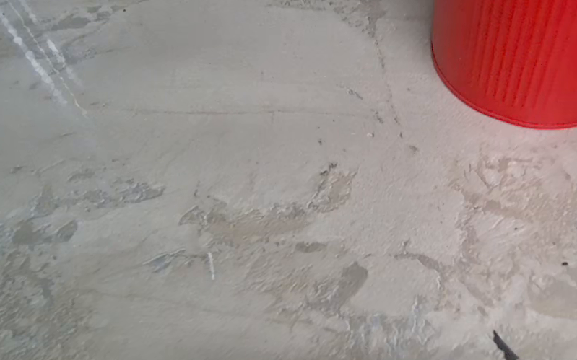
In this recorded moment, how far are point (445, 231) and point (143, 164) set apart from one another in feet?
0.432

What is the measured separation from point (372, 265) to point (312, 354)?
38 mm

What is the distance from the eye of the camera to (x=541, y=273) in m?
0.163

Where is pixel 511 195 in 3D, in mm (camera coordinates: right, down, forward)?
(91, 5, 185)

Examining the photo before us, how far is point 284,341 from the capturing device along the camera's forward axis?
0.548 feet

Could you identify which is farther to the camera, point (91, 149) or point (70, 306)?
point (91, 149)

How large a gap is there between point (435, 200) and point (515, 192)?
0.034 metres

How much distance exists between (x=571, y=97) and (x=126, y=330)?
19.5 centimetres

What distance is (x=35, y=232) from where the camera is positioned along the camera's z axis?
21.6 centimetres

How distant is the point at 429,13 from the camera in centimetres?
26.7

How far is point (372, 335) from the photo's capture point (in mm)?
161

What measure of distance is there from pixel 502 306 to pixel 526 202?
47mm

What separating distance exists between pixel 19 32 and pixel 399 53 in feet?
0.665

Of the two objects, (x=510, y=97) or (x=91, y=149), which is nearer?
(x=510, y=97)

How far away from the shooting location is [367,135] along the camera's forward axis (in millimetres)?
219

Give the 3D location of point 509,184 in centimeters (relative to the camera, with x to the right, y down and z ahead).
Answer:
(9.2, 0.1, 18.9)

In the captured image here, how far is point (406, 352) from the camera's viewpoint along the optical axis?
155 millimetres

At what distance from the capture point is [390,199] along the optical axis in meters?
0.195

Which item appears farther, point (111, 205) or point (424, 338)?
point (111, 205)

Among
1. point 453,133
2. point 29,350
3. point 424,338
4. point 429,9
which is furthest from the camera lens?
point 429,9

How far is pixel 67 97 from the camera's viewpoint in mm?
265

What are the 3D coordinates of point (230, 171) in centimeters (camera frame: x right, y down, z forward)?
(-2.2, -0.2, 21.9)

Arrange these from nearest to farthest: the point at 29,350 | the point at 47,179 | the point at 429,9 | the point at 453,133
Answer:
the point at 29,350
the point at 453,133
the point at 47,179
the point at 429,9
